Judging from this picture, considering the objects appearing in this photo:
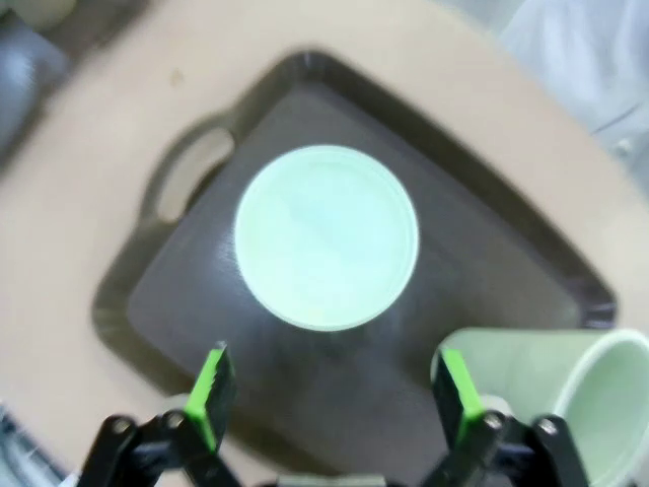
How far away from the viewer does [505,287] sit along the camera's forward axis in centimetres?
28.6

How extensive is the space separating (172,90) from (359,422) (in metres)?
0.312

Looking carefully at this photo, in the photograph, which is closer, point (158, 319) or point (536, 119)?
point (158, 319)

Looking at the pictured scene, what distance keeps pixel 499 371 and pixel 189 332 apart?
0.213 metres

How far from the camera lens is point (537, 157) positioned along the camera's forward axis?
0.303m

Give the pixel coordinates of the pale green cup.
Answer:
(568, 396)

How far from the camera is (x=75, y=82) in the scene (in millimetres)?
265

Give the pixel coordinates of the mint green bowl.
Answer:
[327,235]

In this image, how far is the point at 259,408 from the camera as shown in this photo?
0.849ft

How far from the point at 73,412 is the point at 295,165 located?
0.279 m

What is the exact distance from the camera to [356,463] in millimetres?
263

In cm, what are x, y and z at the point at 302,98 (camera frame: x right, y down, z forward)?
(-2.1, -12.5, 28.3)

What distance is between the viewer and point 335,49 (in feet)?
0.956

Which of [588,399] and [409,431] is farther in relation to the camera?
[409,431]

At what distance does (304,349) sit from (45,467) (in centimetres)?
28.2

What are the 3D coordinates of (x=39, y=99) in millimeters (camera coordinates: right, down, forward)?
(-283, -148, 256)

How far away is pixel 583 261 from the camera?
0.274 m

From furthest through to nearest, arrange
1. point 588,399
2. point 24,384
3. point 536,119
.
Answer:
point 536,119, point 24,384, point 588,399

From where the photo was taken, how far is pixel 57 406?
24.1 cm
